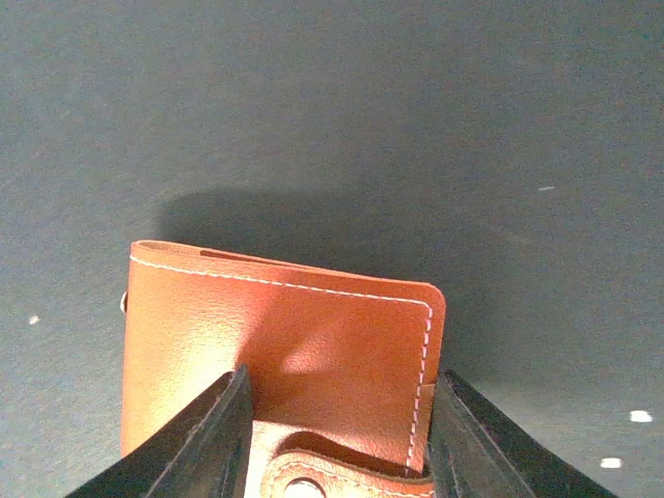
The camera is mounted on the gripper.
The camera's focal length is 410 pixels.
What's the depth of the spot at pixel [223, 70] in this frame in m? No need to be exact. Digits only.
0.11
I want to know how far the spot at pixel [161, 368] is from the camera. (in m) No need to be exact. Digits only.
0.10
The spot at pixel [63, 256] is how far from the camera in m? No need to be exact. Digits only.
0.12
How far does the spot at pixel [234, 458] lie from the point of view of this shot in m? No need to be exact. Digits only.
0.08
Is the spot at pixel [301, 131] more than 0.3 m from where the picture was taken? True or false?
false
